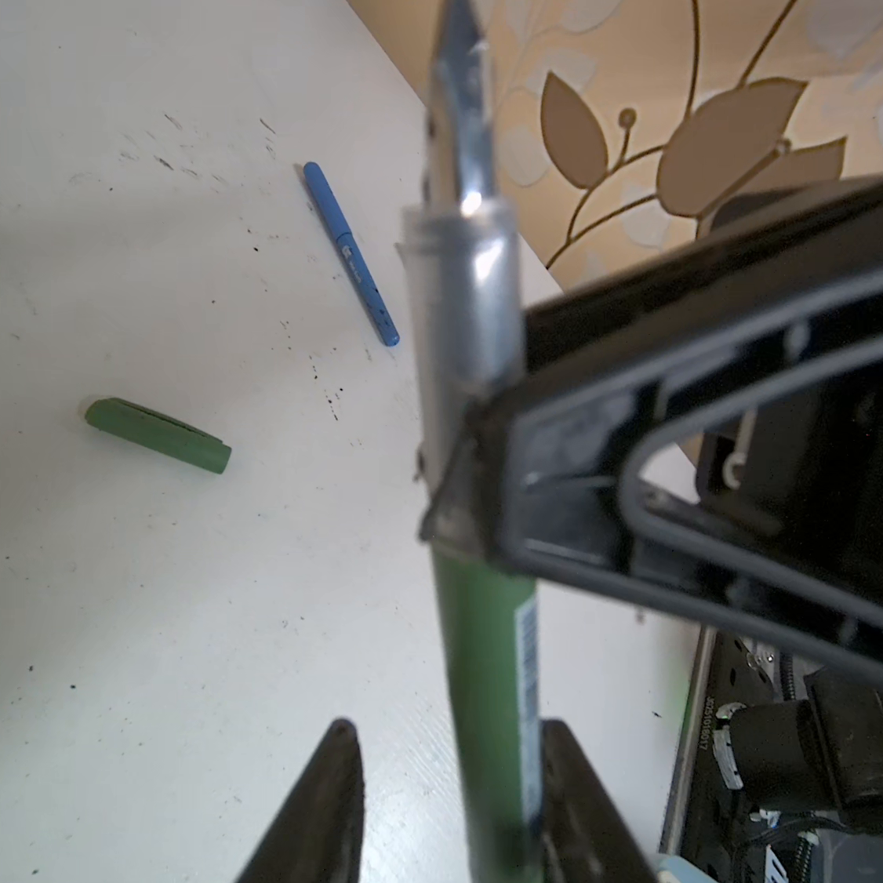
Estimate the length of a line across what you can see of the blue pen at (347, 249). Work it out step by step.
Actual size ≈ 13.9 cm
Opposite edges: (307, 163), (393, 345)
Apparent size = √((393 − 307)² + (345 − 163)²) = 201 px
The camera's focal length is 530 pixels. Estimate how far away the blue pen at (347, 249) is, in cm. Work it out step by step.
Distance = focal length × actual size / apparent size = 530 × 13.9 / 201 = 36.7 cm
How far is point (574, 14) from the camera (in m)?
0.51
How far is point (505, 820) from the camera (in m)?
0.07
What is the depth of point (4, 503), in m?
0.20
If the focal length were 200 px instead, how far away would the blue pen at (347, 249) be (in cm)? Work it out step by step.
Distance = focal length × actual size / apparent size = 200 × 13.9 / 201 = 13.8 cm
